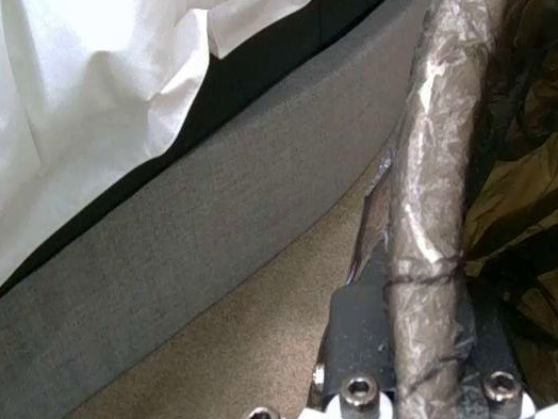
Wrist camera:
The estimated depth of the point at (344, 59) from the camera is 29.5 in.
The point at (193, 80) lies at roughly 16.5 in from the camera.
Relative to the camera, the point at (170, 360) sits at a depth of 25.5 in.
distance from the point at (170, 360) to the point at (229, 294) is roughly 4.0 in
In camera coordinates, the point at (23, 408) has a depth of 22.3 in.
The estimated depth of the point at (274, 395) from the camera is 23.8 in.
